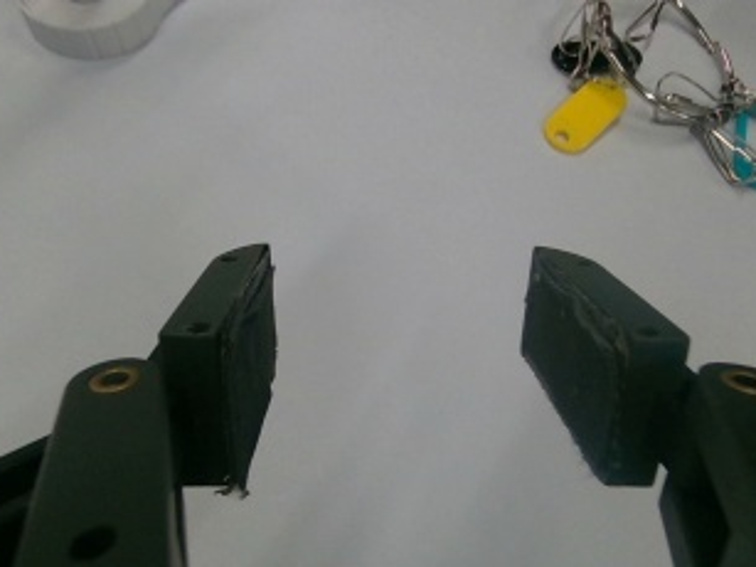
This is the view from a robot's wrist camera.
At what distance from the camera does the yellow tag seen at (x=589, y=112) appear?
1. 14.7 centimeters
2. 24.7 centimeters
2
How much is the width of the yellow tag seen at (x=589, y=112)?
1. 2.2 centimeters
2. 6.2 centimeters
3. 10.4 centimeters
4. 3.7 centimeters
1
